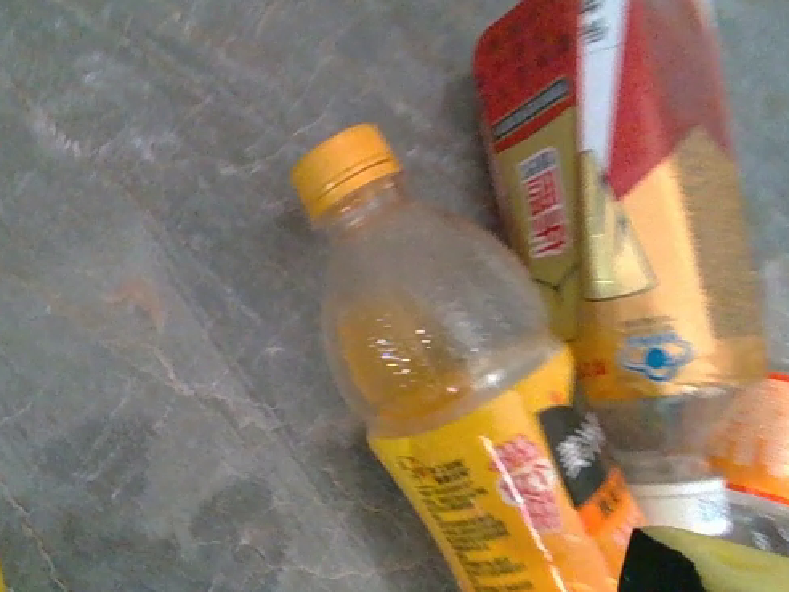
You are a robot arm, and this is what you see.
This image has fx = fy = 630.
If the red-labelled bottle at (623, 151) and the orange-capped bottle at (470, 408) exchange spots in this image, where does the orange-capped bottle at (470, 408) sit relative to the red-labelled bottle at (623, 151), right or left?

Right.

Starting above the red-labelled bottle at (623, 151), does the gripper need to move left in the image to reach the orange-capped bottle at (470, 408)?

Yes.

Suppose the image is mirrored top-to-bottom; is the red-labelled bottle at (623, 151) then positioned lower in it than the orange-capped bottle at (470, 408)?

Yes.

